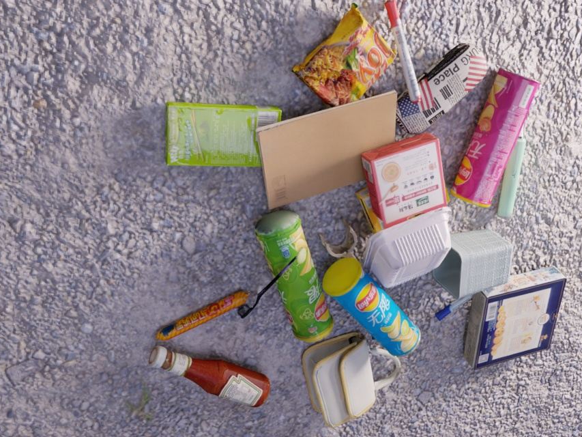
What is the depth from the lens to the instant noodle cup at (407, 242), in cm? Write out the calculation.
Edge pixels: (363, 266), (450, 232)
Physical size across the line of sight ~ 14.7 cm
Size in pixels = sqrt((450 - 363)**2 + (266 - 232)**2) = 93 px
Focal length ~ 630 px
Distance = focal length * physical size / size in pixels = 630 * 14.7 / 93 = 99.6 cm
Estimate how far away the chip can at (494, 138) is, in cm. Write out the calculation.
Edge pixels: (520, 75), (468, 203)
Physical size across the line of sight ~ 22.1 cm
Size in pixels = sqrt((520 - 468)**2 + (203 - 75)**2) = 138 px
Distance = focal length * physical size / size in pixels = 630 * 22.1 / 138 = 100.9 cm
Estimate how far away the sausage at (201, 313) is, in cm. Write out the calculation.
Edge pixels: (155, 338), (248, 293)
Physical size across the line of sight ~ 16.3 cm
Size in pixels = sqrt((248 - 155)**2 + (338 - 293)**2) = 103 px
Distance = focal length * physical size / size in pixels = 630 * 16.3 / 103 = 99.7 cm
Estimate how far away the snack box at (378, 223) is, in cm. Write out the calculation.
Edge pixels: (367, 221), (447, 188)
Physical size across the line of sight ~ 14.1 cm
Size in pixels = sqrt((447 - 367)**2 + (221 - 188)**2) = 87 px
Distance = focal length * physical size / size in pixels = 630 * 14.1 / 87 = 102.1 cm
